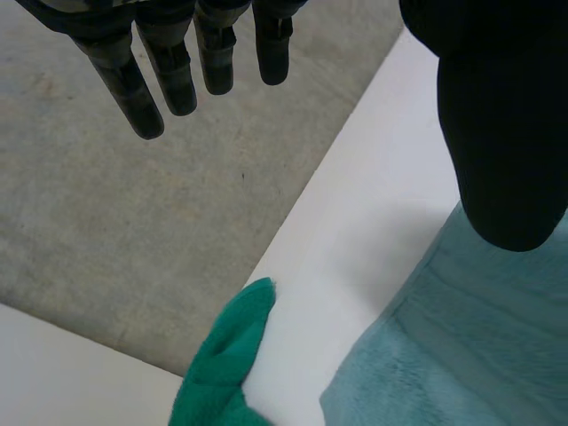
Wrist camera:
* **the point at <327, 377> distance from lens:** 270 mm
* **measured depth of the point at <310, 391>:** 281 mm
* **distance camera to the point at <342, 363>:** 260 mm
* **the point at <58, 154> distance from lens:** 512 mm
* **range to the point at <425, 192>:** 288 mm
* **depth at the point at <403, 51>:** 528 mm
